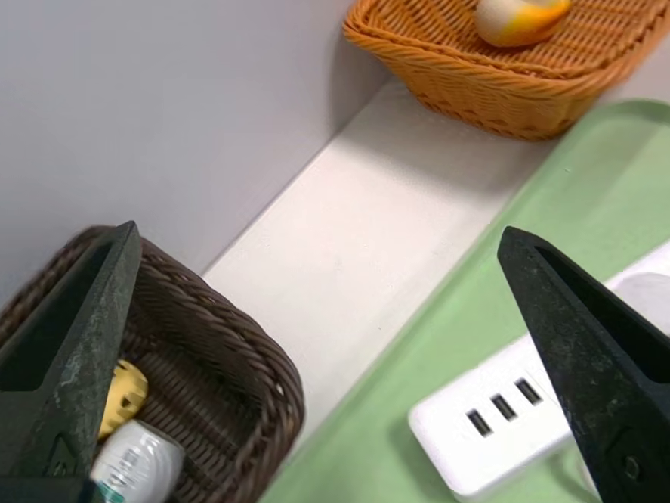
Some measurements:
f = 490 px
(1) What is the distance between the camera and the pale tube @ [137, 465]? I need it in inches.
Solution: Its depth is about 10.2 in.
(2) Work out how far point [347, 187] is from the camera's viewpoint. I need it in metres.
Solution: The depth is 0.396 m.
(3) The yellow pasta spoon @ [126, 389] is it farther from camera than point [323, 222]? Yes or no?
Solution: no
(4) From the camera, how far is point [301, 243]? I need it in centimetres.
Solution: The camera is 37.7 cm from point [301, 243].
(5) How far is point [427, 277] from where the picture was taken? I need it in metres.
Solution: 0.333 m.
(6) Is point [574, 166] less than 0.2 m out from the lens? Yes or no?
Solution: no
